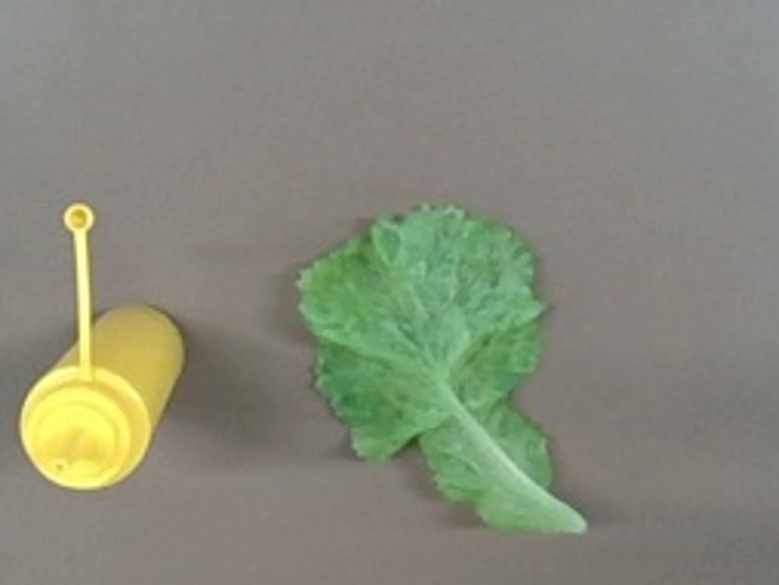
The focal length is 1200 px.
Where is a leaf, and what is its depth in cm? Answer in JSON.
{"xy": [423, 309], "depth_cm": 55.3}
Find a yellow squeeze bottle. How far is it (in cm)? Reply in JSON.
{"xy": [93, 407], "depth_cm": 42.4}
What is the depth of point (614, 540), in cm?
59.1
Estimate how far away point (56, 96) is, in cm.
55.0
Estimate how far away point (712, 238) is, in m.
0.56
